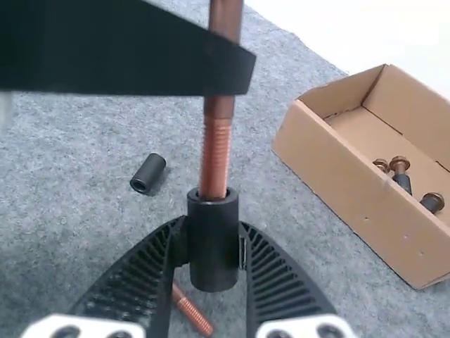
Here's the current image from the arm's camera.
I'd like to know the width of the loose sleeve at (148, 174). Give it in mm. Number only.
18
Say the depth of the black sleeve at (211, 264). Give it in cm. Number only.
12.2
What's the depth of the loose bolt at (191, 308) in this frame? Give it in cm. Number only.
21.6
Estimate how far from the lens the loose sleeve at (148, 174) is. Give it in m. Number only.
0.267
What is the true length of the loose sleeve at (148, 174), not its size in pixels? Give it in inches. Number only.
1.5
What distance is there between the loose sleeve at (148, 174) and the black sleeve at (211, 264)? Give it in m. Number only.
0.161
